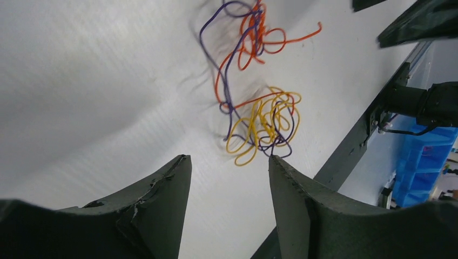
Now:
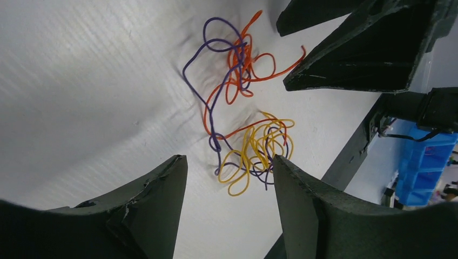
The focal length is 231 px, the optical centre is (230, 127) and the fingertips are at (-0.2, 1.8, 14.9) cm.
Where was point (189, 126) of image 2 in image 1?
[201, 90]
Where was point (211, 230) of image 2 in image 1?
[216, 201]
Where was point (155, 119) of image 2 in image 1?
[170, 79]
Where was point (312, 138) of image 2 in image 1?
[316, 122]
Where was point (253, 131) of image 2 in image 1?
[260, 105]
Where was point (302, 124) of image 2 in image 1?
[307, 107]
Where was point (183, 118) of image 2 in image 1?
[196, 82]
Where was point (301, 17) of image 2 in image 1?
out of view
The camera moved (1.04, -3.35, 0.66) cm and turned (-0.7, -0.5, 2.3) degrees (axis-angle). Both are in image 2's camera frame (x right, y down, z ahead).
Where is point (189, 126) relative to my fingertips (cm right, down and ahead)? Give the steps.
Match in image 1: (201, 90)
Lens distortion: small
Without the rotation = (201, 90) rotated by (0.7, 0.5, -2.3) degrees = (201, 88)
Parallax in y = 88 - 126 = -38 px
Pixels from centre = 88 - 127 = -39 px
Depth = (focal length * move down - pixels from centre * move ahead) / parallax = (231 * (-3.35) - (-39) * 0.66) / (-38) = (-773.85 - (-25.74)) / (-38) = -748.11 / (-38) = 19.7 cm
Right of the camera = (x - centre x) * depth / focal length = (189 - 230) * 19.7 / 231 = -3.5 cm
Down from the camera = (y - centre y) * depth / focal length = (126 - 127) * 19.7 / 231 = -0.1 cm
From the fingertips = (right, down, depth) - fingertips = (-3.5, -0.1, 19.7) - (-0.2, 1.8, 14.9) = (-3.3, -1.9, 4.8) cm
Between the fingers? no
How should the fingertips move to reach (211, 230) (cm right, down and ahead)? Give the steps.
Match in image 1: (216, 201)
Lens distortion: small
Without the rotation = (216, 201) rotated by (0.7, 0.5, -2.3) degrees = (221, 198)
Parallax in y = 198 - 230 = -32 px
Pixels from centre = 198 - 127 = 71 px
Depth = (focal length * move down - pixels from centre * move ahead) / parallax = (231 * (-3.35) - 71 * 0.66) / (-32) = (-773.85 - 46.86) / (-32) = -820.71 / (-32) = 25.6 cm
Right of the camera ~ -2.1 cm
Down from the camera ~ 11.7 cm
From the fingertips = (right, down, depth) - fingertips = (-2.1, 11.7, 25.6) - (-0.2, 1.8, 14.9) = (-1.9, 9.9, 10.7) cm
Between the fingers? no
